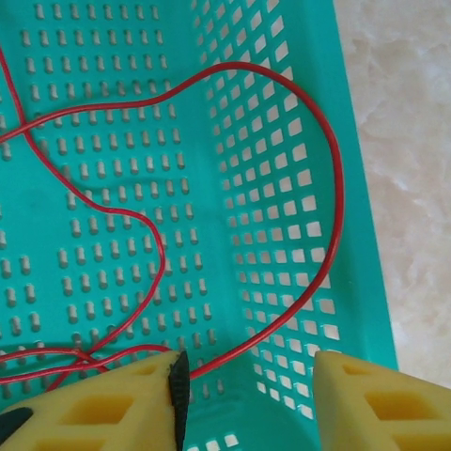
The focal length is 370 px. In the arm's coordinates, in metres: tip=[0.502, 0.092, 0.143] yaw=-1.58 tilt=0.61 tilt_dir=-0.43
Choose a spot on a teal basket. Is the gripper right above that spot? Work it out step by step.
Teal basket: at (225, 163)
Spot straight below the gripper: (189, 311)
Error right in the picture ≈ 0.016 m
Error up in the picture ≈ 0.082 m
Picture right, in the arm's axes = (cos(yaw), sin(yaw)) = (cos(-1.58), sin(-1.58)) = (-0.009, -1.000)
Picture up, in the arm's axes = (-sin(yaw), cos(yaw)) = (1.000, -0.009)
Move = error right * picture right + error up * picture up = 0.016 * (-0.009, -1.000) + 0.082 * (1.000, -0.009) = (0.082, -0.017) m
Target = tip + move = (0.502, 0.092) + (0.082, -0.017) = (0.584, 0.075) m
Distance to move = sqrt(0.082^2 + (-0.017)^2) = 0.084 m
Lined up (within 0.02 m)? 0.084 >= 0.02, so no
